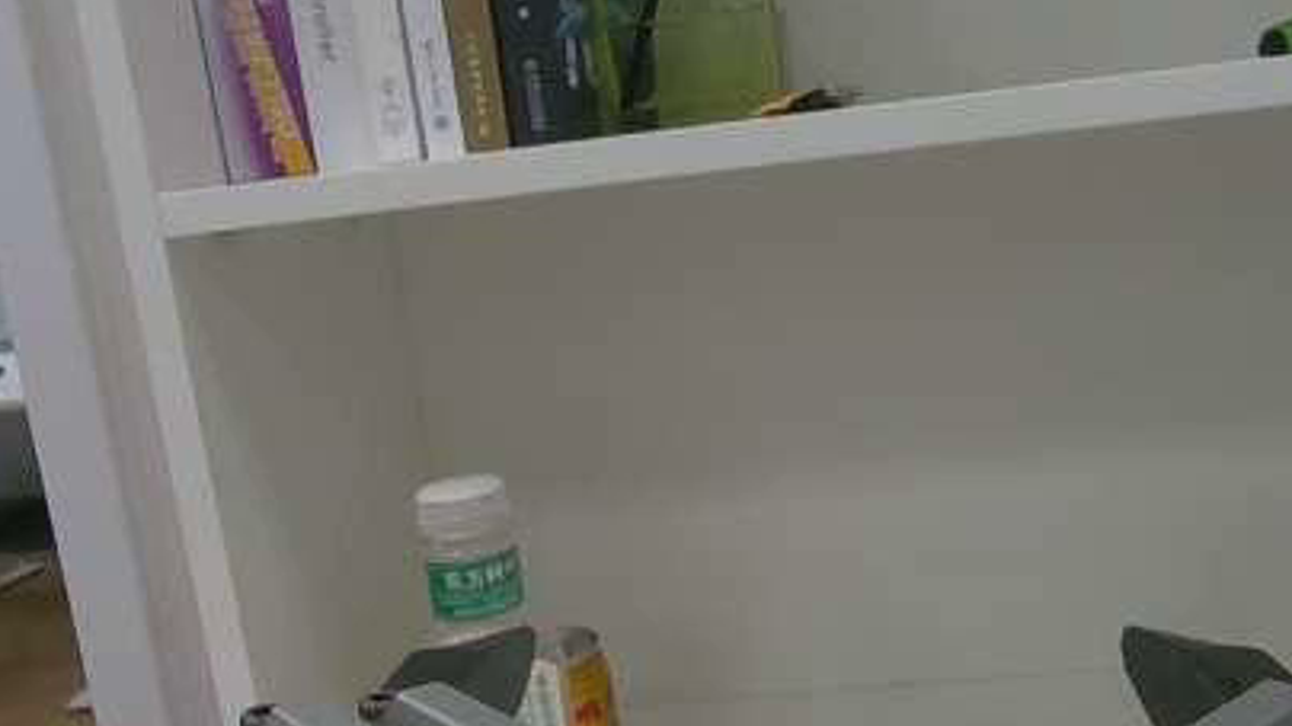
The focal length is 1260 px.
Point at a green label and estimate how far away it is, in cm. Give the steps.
Location: (465, 586)
Edges: (429, 594), (520, 579)
Span in pixels = sqrt((520 - 429)^2 + (594 - 579)^2) = 92 px
Physical span: about 4.0 cm
Distance from the camera = focal length * physical span / span in pixels = 1260 * 4.0 / 92 = 54.8 cm
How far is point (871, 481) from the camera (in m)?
0.75
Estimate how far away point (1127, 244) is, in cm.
71.3
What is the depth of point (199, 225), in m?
0.51
